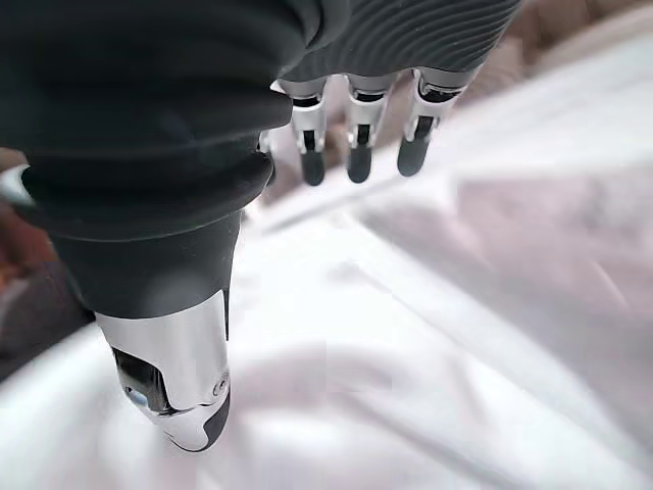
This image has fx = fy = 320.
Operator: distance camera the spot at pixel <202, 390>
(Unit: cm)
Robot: 8.9 centimeters.
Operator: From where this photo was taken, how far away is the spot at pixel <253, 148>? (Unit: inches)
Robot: 2.5 inches.
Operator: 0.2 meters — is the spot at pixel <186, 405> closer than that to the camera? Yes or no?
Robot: Yes.
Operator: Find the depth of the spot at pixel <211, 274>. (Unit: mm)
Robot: 74 millimeters.
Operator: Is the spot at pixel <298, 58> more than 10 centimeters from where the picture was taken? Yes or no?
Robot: No.
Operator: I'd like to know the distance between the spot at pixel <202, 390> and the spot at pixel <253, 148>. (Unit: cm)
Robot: 6.6 centimeters.
